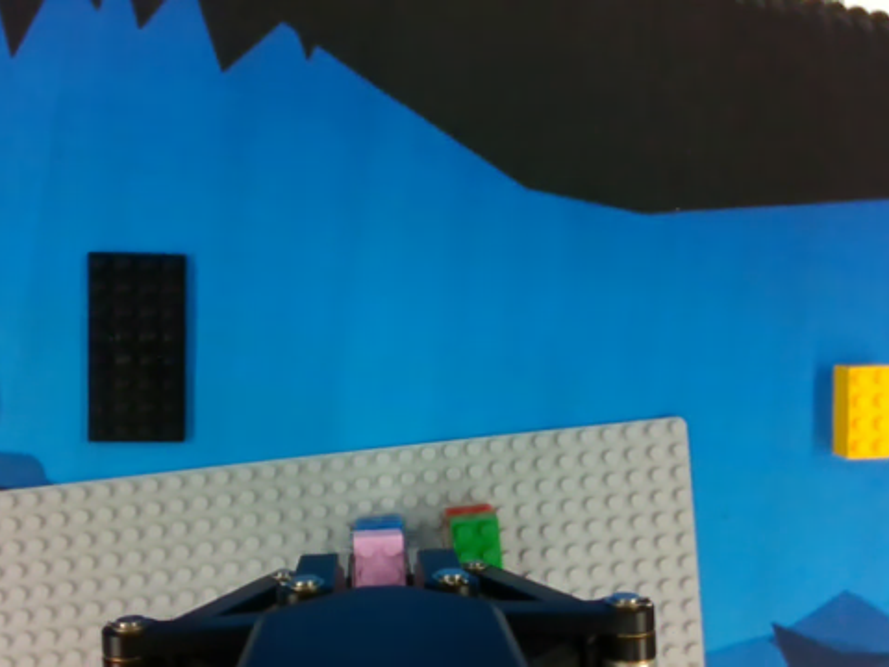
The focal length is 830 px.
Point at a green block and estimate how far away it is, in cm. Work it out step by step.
Pixel: (476, 543)
Edges: (452, 540), (499, 540)
Apparent size = 499 - 452 = 47 px
Physical size ≈ 1.6 cm
Distance = focal length · physical size / apparent size = 830 · 1.6 / 47 = 28.3 cm
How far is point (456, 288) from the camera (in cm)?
29.3
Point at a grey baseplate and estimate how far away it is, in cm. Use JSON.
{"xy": [65, 545], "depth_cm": 29.0}
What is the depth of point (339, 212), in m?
0.290
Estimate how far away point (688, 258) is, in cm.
29.6
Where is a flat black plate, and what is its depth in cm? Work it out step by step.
Pixel: (136, 347)
Edges: (137, 252), (137, 441)
Apparent size = 441 - 252 = 189 px
Physical size ≈ 6.5 cm
Distance = focal length · physical size / apparent size = 830 · 6.5 / 189 = 28.5 cm
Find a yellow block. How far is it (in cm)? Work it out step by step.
Pixel: (863, 408)
Edges: (863, 365), (863, 458)
Apparent size = 458 - 365 = 93 px
Physical size ≈ 3.2 cm
Distance = focal length · physical size / apparent size = 830 · 3.2 / 93 = 28.6 cm
